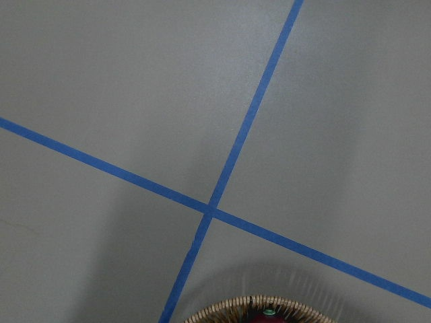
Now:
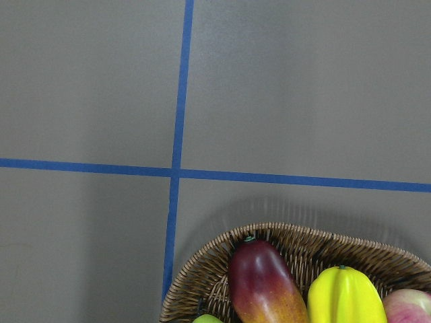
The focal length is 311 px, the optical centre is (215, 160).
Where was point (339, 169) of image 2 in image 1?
[381, 266]
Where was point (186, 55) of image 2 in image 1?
[259, 97]
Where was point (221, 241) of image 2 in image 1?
[239, 304]
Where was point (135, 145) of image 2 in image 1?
[179, 168]
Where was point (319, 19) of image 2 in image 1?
[402, 106]
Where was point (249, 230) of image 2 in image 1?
[272, 303]
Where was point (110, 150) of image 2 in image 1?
[153, 165]
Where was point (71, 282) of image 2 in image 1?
[64, 288]
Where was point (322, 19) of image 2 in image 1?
[405, 106]
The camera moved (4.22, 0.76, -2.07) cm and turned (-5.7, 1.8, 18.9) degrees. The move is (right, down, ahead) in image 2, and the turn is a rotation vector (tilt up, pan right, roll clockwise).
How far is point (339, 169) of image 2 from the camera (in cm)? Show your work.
Match in image 1: (381, 266)
Lens distortion: small
Corrected for the turn = (381, 266) rotated by (5.7, -1.8, -18.9) degrees = (385, 176)
Parallax in x = 385 - 339 = 46 px
Pixels from centre = 385 - 215 = 170 px
Depth = (focal length × move right - pixels from centre × move ahead) / parallax = (311 × 4.22 - 170 × (-2.07)) / 46 = (1312.42 - (-351.9)) / 46 = 1664.32 / 46 = 36.2 cm
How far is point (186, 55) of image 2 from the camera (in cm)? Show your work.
Match in image 1: (259, 97)
Lens distortion: small
Corrected for the turn = (259, 97) rotated by (5.7, -1.8, -18.9) degrees = (222, 55)
Parallax in x = 222 - 186 = 36 px
Pixels from centre = 222 - 215 = 7 px
Depth = (focal length × move right - pixels from centre × move ahead) / parallax = (311 × 4.22 - 7 × (-2.07)) / 36 = (1312.42 - (-14.49)) / 36 = 1326.91 / 36 = 36.9 cm
